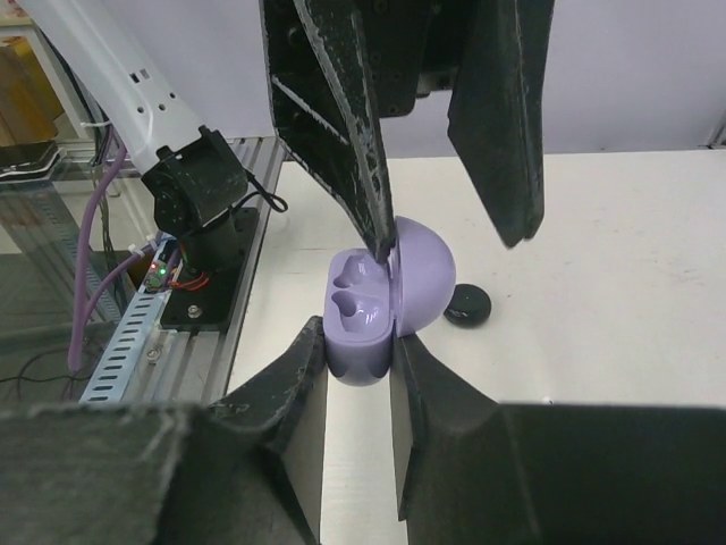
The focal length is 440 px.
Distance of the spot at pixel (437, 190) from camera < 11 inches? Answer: nope
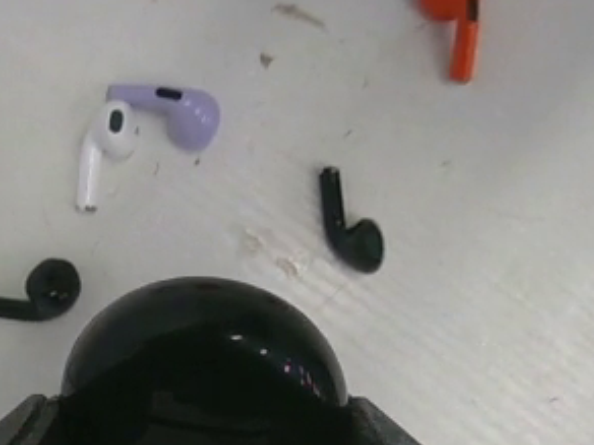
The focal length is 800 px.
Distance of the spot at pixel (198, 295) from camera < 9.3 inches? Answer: yep
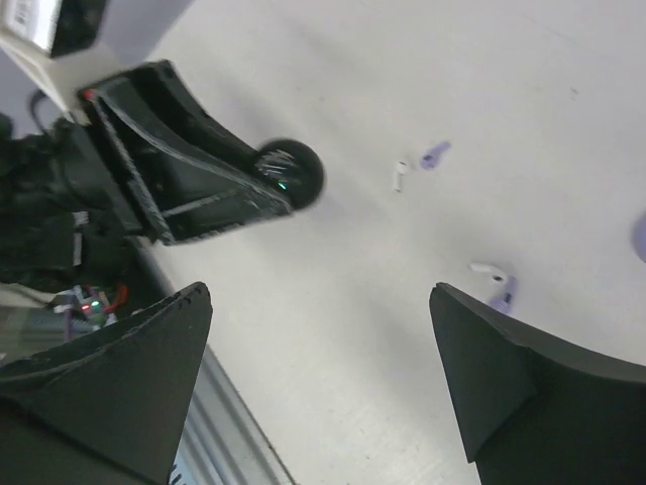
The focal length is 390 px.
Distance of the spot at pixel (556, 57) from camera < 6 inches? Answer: nope
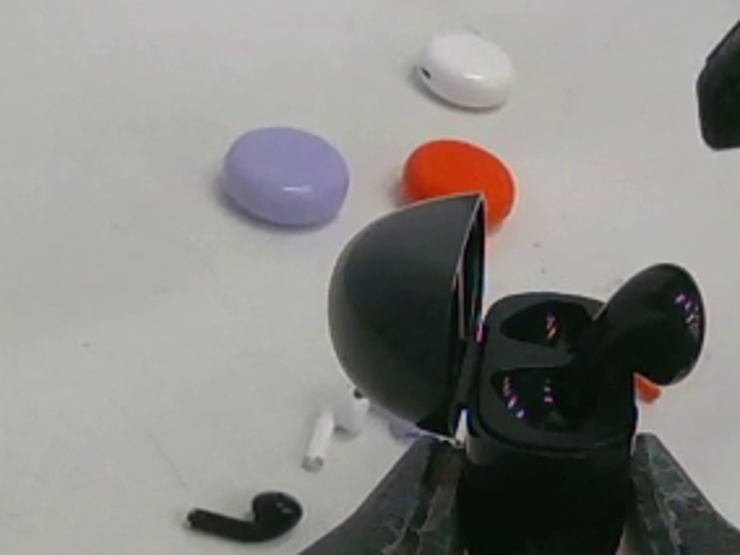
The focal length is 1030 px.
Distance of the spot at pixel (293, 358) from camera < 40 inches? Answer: yep
